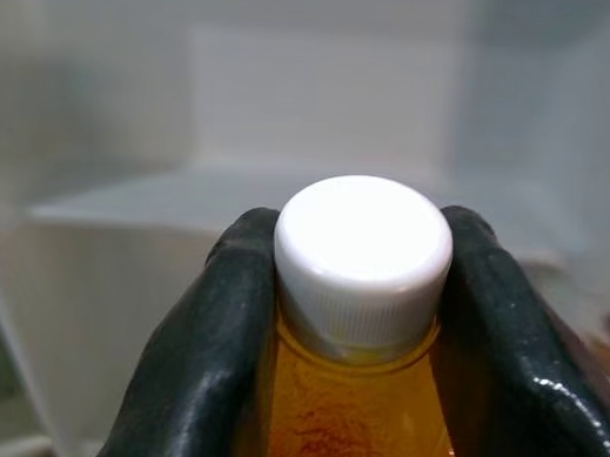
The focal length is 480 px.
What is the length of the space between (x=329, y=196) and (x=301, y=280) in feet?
0.057

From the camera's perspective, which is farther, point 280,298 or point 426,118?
point 426,118

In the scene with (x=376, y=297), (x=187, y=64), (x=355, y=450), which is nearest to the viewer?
(x=376, y=297)

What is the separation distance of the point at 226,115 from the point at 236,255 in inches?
8.94

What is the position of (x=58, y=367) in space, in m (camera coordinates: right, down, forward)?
(-0.168, 0.094, 0.327)

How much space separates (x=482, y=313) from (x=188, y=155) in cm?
25.4

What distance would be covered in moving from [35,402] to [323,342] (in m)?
0.333

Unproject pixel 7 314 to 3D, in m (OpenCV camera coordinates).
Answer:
(-0.178, 0.051, 0.286)

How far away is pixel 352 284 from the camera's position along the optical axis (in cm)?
6.5

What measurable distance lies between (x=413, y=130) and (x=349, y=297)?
0.233 meters

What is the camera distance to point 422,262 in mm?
68

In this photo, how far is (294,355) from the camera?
7.7 centimetres

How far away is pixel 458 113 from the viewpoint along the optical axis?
27.4 cm

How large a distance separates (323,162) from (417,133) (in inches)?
2.36

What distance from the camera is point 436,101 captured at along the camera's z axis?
0.888 feet

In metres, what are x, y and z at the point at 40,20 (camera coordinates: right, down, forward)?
(-0.144, -0.113, 0.252)

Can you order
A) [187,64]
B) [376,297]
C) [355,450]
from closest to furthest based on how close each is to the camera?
[376,297] < [355,450] < [187,64]

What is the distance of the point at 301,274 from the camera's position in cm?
6.8

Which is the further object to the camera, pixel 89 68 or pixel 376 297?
pixel 89 68

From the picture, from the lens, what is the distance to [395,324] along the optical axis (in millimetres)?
69

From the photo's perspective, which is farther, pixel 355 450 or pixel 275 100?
pixel 275 100

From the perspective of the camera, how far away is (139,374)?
0.197ft

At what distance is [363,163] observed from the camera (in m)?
0.292
